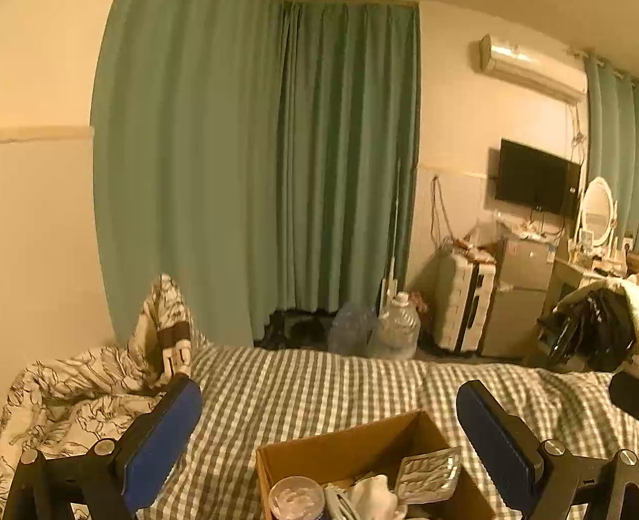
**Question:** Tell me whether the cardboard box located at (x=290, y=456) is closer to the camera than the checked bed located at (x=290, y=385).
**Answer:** Yes.

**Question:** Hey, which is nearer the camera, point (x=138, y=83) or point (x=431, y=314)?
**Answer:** Point (x=138, y=83).

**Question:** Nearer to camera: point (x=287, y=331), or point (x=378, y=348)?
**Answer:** Point (x=378, y=348).

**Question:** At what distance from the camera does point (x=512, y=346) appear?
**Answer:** 65.7 inches.

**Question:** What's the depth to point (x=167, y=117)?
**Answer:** 32.3 inches.

